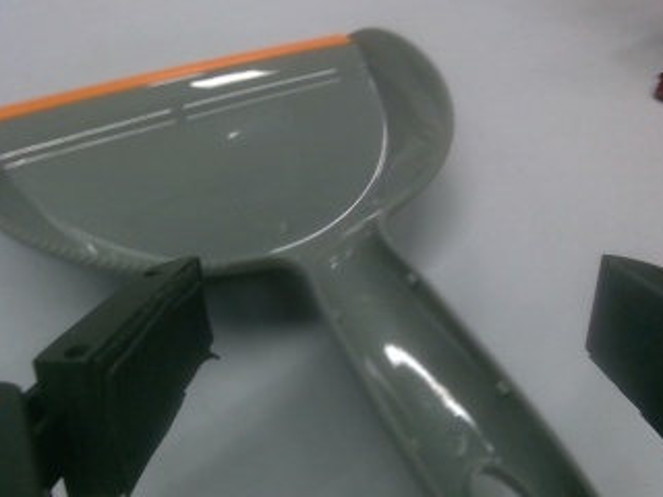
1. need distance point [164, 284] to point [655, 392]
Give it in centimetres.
9
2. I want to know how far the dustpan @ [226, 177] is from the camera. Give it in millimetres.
182
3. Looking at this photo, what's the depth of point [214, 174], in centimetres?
18
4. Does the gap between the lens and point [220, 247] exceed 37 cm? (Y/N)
N
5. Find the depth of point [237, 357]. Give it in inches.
5
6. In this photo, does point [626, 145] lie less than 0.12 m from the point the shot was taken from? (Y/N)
N
